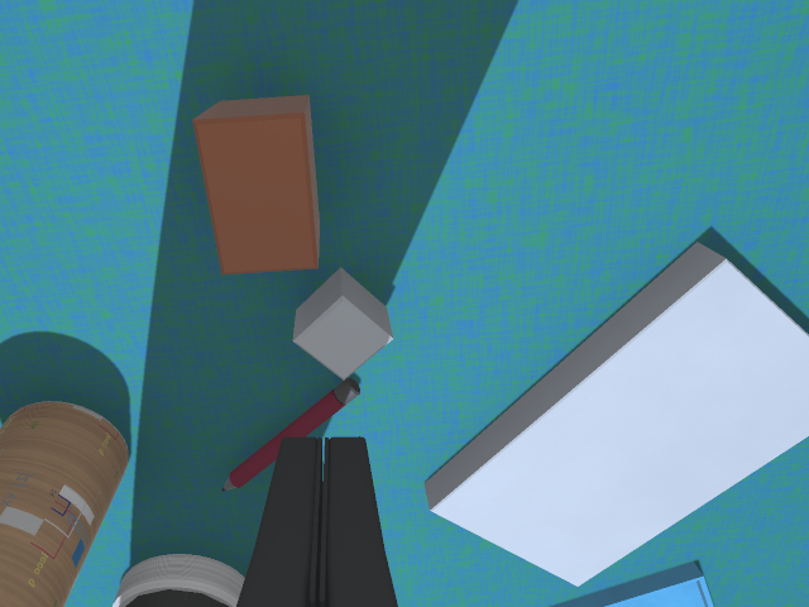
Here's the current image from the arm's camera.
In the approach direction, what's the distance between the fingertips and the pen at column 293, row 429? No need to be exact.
Roughly 12 cm.
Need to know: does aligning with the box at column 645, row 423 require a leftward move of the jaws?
Nope.
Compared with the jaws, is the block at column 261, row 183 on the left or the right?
Left.
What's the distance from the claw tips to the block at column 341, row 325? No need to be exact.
Roughly 10 cm.
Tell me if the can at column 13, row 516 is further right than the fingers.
Nope.
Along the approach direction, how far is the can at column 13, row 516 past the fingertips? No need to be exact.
Roughly 6 cm.
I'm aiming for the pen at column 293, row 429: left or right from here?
Left.
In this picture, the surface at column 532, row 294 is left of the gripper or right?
Right.
